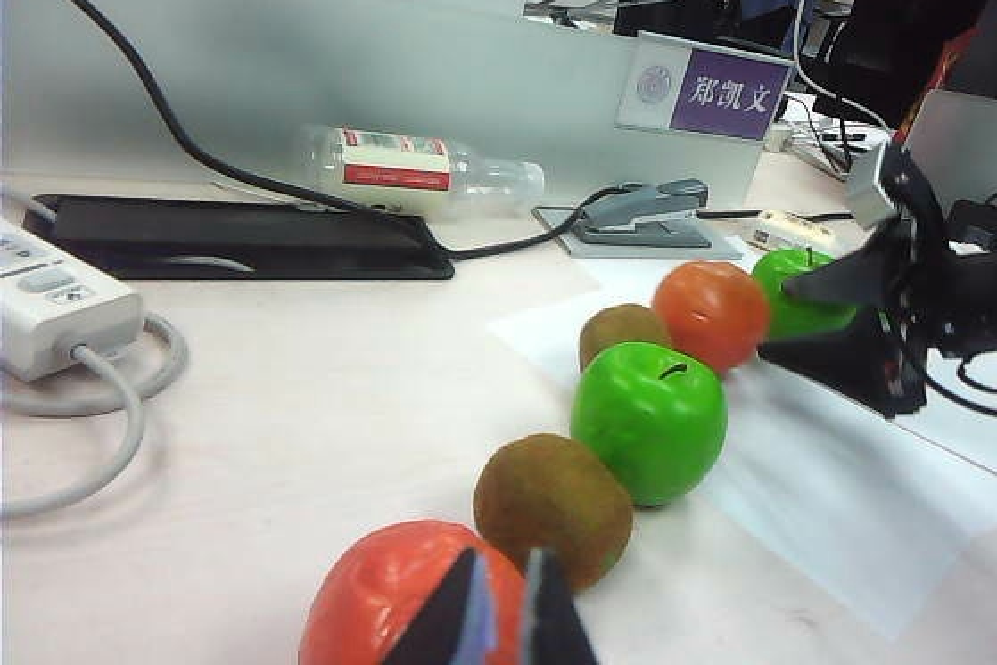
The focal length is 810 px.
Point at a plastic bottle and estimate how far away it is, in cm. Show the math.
Position in the image: (414, 175)
Edge pixels: (304, 163), (543, 190)
Span in pixels = sqrt((543 - 304)^2 + (190 - 163)^2) = 241 px
Physical span: about 19.9 cm
Depth = focal length * physical span / span in pixels = 810 * 19.9 / 241 = 66.9 cm
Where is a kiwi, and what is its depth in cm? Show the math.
Position in the image: (544, 491)
Edge pixels: (493, 455), (614, 563)
Span in pixels = sqrt((614 - 493)^2 + (563 - 455)^2) = 162 px
Physical span: about 6.9 cm
Depth = focal length * physical span / span in pixels = 810 * 6.9 / 162 = 34.5 cm
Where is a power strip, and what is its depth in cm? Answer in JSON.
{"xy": [61, 303], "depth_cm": 38.2}
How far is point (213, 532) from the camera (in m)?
0.34
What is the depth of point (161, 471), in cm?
36.3
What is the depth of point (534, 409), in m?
0.47
